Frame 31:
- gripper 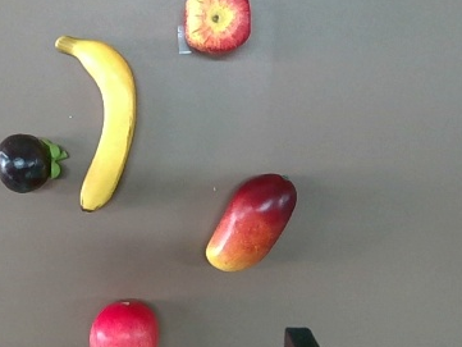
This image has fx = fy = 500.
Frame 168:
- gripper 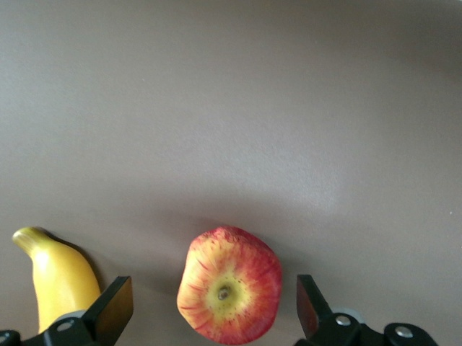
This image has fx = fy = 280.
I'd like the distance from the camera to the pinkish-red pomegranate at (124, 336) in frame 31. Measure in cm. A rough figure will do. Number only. 52
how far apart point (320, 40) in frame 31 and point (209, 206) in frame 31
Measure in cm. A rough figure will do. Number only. 22
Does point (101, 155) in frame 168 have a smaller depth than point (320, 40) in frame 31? Yes.
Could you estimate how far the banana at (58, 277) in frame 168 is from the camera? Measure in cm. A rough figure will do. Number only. 20
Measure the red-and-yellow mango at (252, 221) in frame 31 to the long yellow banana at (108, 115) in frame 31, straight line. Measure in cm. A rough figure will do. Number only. 19
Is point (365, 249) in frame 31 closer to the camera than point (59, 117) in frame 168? No.
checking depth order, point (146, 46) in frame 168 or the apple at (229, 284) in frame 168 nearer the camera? apple at (229, 284) in frame 168
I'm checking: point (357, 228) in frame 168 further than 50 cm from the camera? No.
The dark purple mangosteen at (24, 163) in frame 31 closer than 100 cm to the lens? Yes.
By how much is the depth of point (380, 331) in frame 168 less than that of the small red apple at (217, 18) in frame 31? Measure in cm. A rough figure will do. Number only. 26
